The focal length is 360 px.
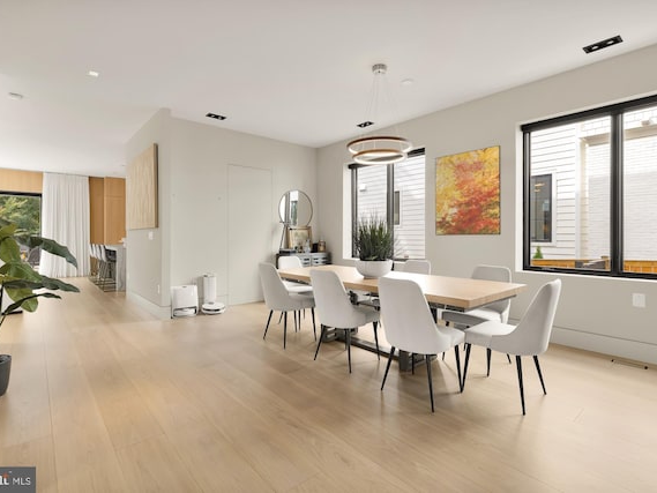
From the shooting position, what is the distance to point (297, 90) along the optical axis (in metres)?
4.13

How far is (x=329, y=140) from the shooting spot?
628 cm

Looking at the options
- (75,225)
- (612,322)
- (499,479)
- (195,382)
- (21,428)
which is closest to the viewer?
(499,479)

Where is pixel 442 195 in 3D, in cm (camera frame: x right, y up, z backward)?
(150, 67, -478)

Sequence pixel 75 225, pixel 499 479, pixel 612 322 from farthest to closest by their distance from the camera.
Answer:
pixel 75 225 → pixel 612 322 → pixel 499 479

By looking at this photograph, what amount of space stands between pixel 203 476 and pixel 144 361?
1.83 m

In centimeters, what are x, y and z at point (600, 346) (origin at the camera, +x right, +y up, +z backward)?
(260, -96, -347)

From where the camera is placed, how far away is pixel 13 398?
2441 millimetres

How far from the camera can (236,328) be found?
14.1 ft

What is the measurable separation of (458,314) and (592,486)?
156cm

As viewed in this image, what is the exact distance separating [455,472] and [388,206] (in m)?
4.42

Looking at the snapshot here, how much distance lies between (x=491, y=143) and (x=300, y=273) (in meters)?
2.74

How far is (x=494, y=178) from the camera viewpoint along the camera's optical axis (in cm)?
426

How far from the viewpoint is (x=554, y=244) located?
3.98 metres

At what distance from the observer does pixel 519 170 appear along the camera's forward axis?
4.12m

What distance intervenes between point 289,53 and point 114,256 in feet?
20.6

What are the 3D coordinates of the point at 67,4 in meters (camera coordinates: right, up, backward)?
(-1.84, 1.71, -2.54)

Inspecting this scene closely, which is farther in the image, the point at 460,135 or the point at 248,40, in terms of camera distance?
the point at 460,135

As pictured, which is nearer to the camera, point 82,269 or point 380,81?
point 380,81

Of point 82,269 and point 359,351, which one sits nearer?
point 359,351

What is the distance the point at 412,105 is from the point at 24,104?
4931mm

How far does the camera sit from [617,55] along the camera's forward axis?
3351mm

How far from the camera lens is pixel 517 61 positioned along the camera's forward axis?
11.3 ft
